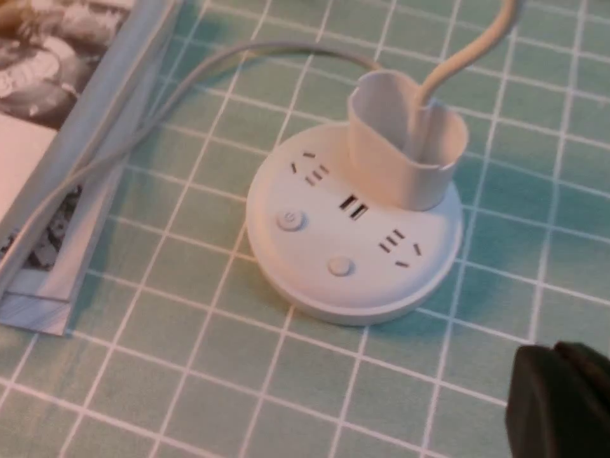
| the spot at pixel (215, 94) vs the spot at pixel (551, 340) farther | The spot at pixel (215, 94). |
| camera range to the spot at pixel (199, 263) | 374 millimetres. |
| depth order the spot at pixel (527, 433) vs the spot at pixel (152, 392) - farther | The spot at pixel (152, 392). |
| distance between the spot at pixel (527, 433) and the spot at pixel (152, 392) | 276 millimetres. |
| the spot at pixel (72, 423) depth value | 337 millimetres. |
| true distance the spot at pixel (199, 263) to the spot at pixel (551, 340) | 224 millimetres. |
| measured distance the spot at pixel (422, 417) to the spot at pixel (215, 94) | 267 millimetres. |
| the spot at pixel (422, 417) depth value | 329 millimetres. |
